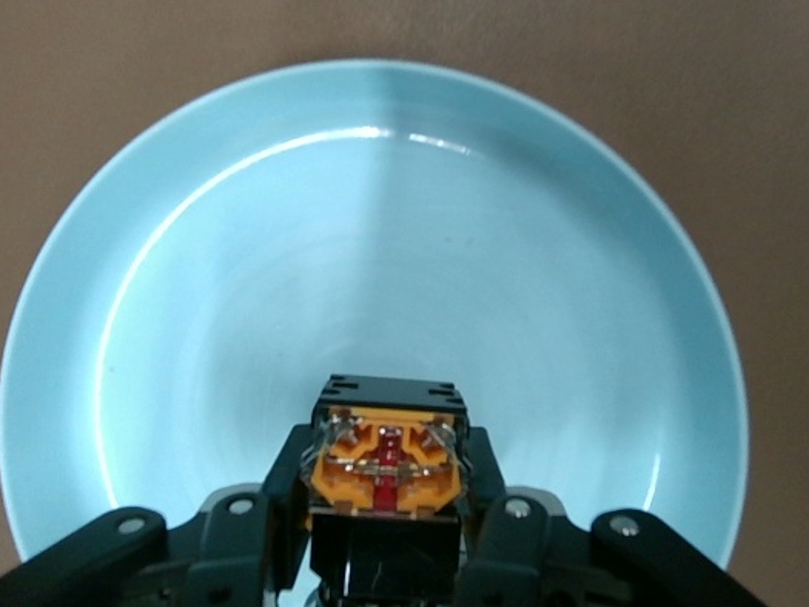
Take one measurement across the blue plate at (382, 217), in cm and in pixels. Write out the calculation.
Actual size ≈ 17.5 cm
Edges: (17, 307), (722, 313)
Apparent size = √((722 - 17)² + (313 - 307)²) = 705 px
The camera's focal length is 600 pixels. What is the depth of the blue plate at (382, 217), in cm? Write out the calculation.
Distance from the camera = focal length × actual size / apparent size = 600 × 17.5 / 705 = 14.9 cm
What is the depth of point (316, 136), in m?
0.15
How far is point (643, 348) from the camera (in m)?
0.16
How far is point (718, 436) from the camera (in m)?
0.15
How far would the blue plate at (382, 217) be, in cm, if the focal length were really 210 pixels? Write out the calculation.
Distance from the camera = focal length × actual size / apparent size = 210 × 17.5 / 705 = 5.2 cm
